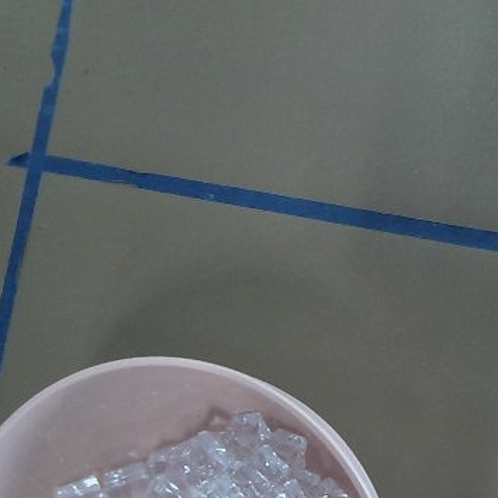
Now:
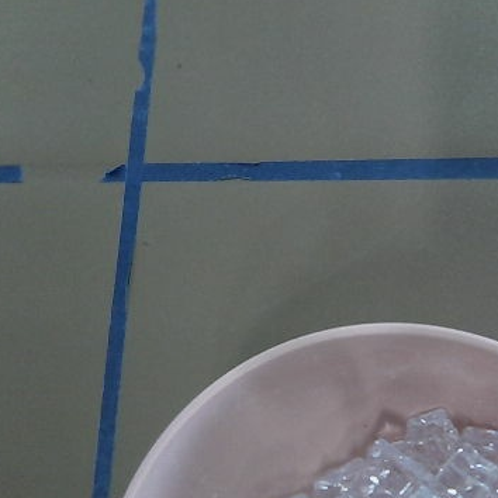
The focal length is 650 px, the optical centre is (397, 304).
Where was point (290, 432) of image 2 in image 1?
[130, 416]
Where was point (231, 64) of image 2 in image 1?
[132, 78]
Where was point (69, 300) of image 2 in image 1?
out of view
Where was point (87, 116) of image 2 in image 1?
[0, 101]
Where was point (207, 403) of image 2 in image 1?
[48, 397]
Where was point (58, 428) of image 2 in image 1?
out of view
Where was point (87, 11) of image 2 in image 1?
[10, 2]
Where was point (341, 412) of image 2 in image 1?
[175, 405]
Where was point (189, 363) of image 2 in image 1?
[66, 337]
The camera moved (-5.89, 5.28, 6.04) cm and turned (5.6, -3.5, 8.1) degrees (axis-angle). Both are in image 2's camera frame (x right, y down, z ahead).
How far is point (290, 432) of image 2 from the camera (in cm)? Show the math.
Same point in image 1: (130, 416)
Lens distortion: small
With the camera's turn undone = (130, 416) rotated by (-5.6, 3.5, -8.1) degrees = (192, 513)
Parallax in x = 192 - 290 = -98 px
Pixels from centre = 192 - 397 = -205 px
Depth = (focal length * move right - pixels from centre * move ahead) / parallax = (650 * (-5.89) - (-205) * 6.04) / (-98) = (-3828.5 - (-1238.2)) / (-98) = -2590.3 / (-98) = 26.4 cm
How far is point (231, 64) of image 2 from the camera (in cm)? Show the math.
Same point in image 1: (132, 78)
Lens distortion: small
With the camera's turn undone = (132, 78) rotated by (-5.6, 3.5, -8.1) degrees = (160, 186)
Parallax in y = 186 - 64 = 122 px
Pixels from centre = 186 - 304 = -118 px
Depth = (focal length * move down - pixels from centre * move ahead) / parallax = (650 * 5.28 - (-118) * 6.04) / 122 = (3432 - (-712.72)) / 122 = 4144.72 / 122 = 34.0 cm
